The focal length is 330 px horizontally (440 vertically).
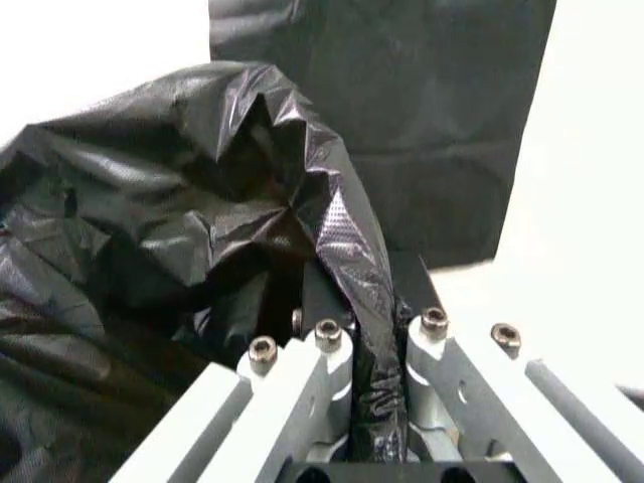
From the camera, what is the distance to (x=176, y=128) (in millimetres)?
126

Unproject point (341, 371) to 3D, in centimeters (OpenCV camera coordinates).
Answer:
(0.6, 2.6, 8.7)

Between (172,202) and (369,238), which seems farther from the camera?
(172,202)

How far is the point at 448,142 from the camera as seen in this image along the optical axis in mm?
315

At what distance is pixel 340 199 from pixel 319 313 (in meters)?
0.028

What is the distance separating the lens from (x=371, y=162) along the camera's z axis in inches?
12.77

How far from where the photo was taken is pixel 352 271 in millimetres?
103

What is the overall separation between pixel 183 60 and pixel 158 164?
0.244m

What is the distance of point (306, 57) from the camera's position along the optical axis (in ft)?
0.950

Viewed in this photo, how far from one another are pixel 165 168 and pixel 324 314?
8.6 centimetres

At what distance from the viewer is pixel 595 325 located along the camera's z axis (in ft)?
1.145

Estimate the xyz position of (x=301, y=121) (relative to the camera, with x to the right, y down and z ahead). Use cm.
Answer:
(-0.6, -3.1, 11.1)

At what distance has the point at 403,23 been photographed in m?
0.273

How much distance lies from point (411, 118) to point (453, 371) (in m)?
0.257

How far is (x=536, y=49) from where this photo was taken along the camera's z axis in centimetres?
28.0

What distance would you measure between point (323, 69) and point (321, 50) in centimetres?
1.2

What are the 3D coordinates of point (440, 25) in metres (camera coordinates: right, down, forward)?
(0.104, -0.138, 0.274)

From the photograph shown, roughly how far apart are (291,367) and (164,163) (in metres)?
0.095

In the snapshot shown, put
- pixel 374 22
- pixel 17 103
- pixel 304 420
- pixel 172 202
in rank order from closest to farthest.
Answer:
pixel 304 420, pixel 172 202, pixel 374 22, pixel 17 103

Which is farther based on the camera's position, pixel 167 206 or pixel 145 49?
pixel 145 49

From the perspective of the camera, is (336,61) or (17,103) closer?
(336,61)

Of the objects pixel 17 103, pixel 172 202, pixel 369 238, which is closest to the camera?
pixel 369 238

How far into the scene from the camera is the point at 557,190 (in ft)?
1.072
